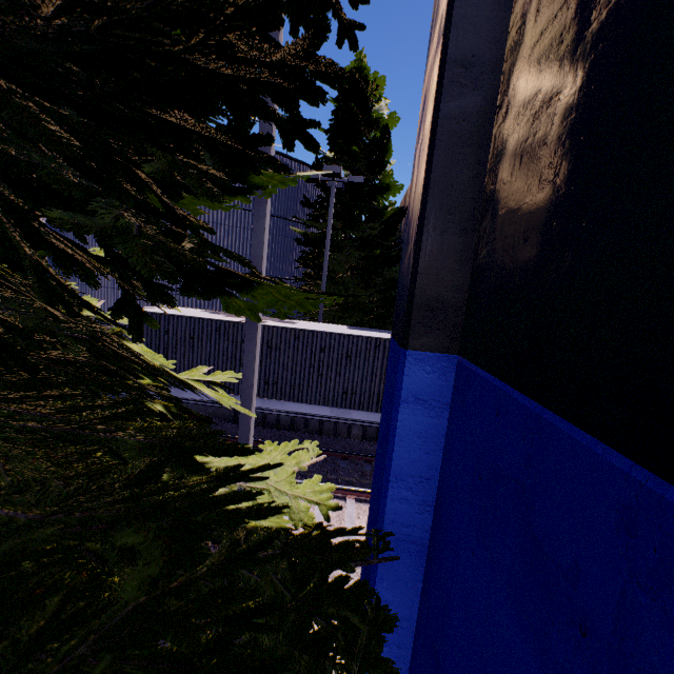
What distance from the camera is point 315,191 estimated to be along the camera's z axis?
1900cm

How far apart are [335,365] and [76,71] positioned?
945 cm

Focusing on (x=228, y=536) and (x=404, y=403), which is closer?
(x=228, y=536)

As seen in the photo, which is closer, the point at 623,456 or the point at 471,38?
the point at 623,456

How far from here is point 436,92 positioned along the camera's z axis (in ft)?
9.11

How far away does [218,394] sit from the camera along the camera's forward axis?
407cm

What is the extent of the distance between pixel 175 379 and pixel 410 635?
3.43m

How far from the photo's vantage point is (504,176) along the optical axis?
7.90ft

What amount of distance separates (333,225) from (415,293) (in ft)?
45.0

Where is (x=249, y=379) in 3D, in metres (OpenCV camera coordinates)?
(-1.25, 0.60, 4.78)

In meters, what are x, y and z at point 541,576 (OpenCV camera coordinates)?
(0.91, 1.07, 1.50)

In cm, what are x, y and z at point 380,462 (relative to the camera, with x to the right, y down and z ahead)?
(47, 135, 361)

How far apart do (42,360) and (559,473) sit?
2631 mm

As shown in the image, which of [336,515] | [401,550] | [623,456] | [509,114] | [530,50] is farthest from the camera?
[336,515]

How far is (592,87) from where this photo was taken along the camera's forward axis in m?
1.53

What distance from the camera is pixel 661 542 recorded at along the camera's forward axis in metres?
0.98

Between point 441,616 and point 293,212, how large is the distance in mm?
18092

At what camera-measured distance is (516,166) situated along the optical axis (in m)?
2.23

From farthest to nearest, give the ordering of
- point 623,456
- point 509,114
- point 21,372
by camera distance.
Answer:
point 509,114
point 21,372
point 623,456

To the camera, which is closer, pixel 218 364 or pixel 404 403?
pixel 404 403

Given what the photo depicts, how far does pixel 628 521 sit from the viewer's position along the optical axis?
1098 millimetres

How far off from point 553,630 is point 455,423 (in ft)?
5.10

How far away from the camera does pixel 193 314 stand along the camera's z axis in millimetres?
11211
